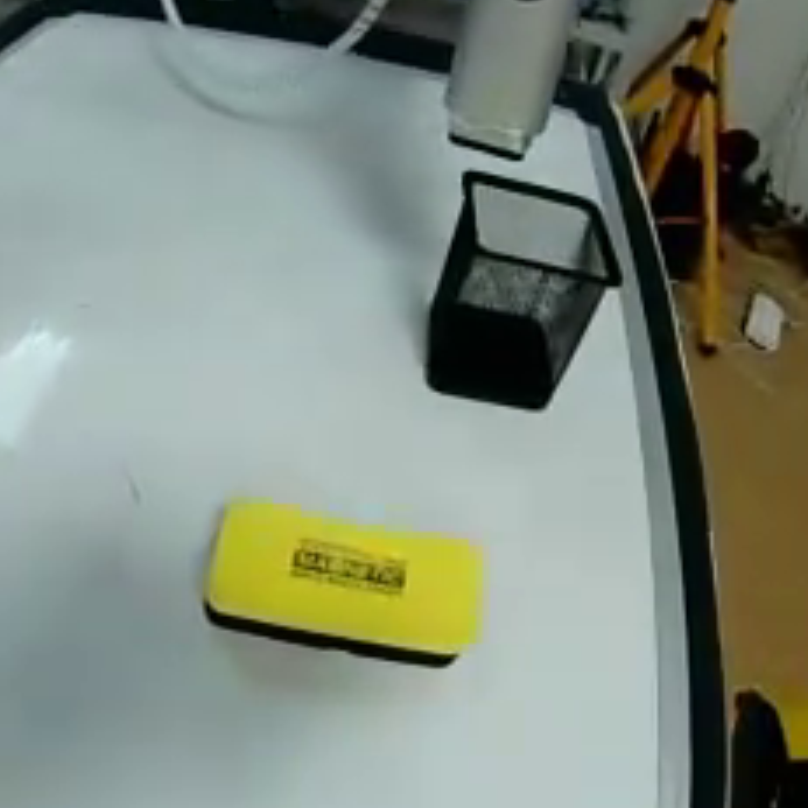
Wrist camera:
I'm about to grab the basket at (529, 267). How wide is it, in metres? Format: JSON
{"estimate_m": 0.074}

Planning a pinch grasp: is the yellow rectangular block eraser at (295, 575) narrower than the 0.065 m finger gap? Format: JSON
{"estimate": true}

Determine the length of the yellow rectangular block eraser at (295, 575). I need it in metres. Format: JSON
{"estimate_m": 0.109}

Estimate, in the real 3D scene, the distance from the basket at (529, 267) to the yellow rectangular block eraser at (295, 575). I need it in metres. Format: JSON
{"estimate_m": 0.170}

